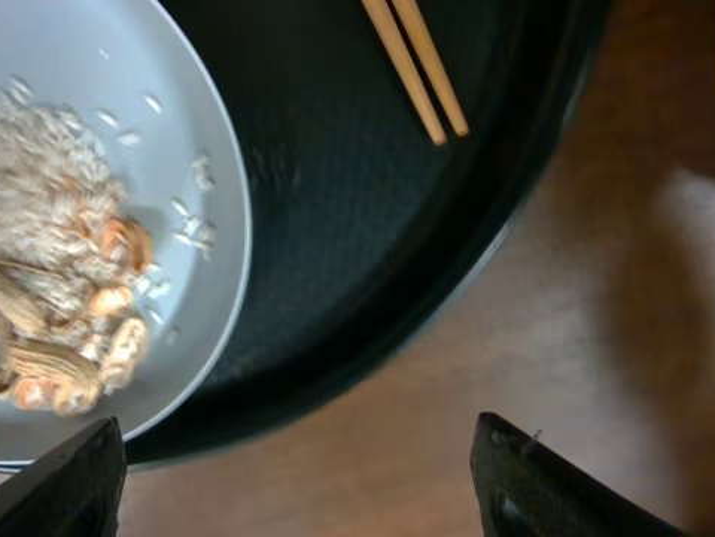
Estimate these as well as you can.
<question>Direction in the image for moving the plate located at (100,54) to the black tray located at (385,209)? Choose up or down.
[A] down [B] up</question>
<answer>A</answer>
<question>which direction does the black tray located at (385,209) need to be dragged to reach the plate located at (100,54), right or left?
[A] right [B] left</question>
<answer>B</answer>
